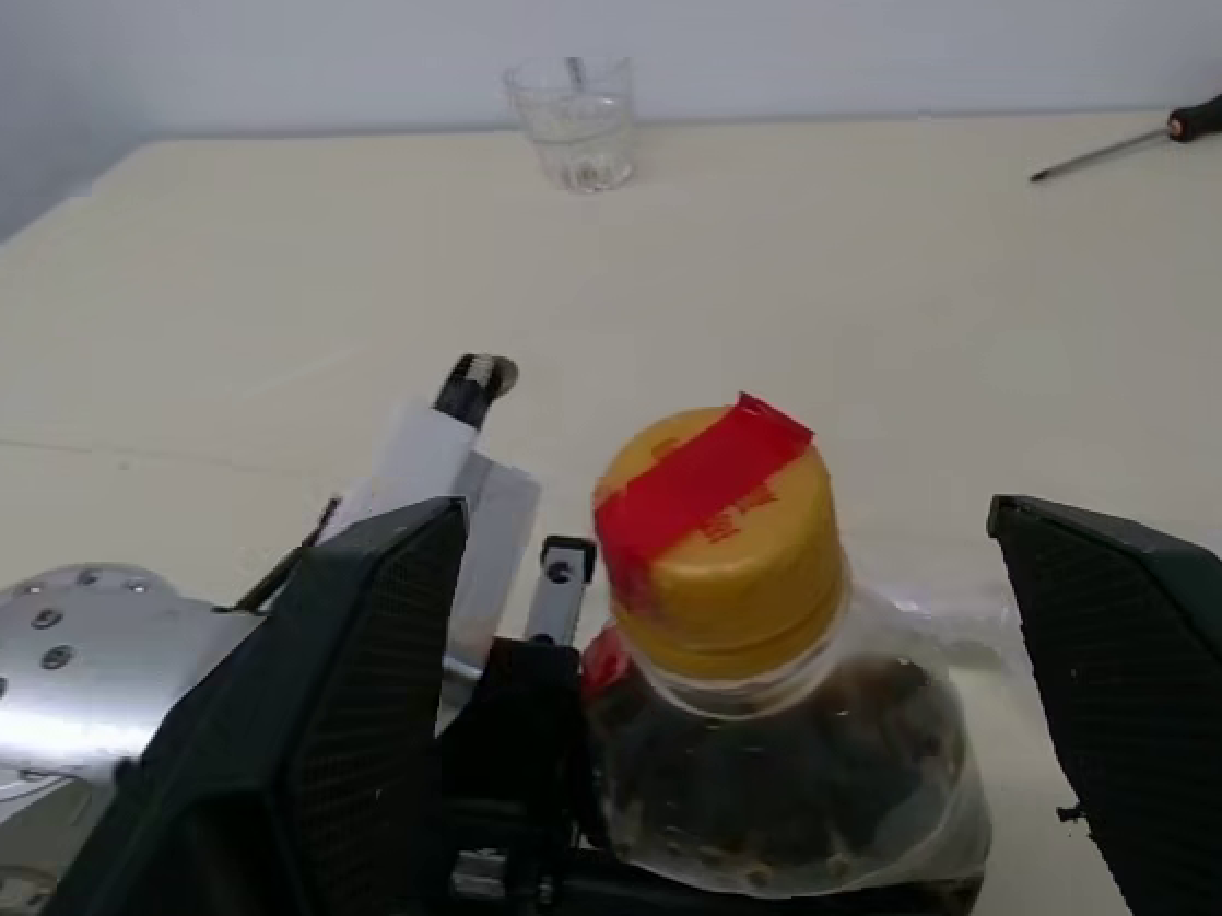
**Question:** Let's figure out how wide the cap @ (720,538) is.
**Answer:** Approx. 2.6 centimeters

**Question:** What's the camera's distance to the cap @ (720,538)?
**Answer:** Approx. 9.1 centimeters

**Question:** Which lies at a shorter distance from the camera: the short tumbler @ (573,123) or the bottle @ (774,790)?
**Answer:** The bottle

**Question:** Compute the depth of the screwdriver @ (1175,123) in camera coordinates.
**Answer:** Approx. 52.8 centimeters

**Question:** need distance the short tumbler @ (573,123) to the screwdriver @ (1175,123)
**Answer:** Approx. 37.7 centimeters

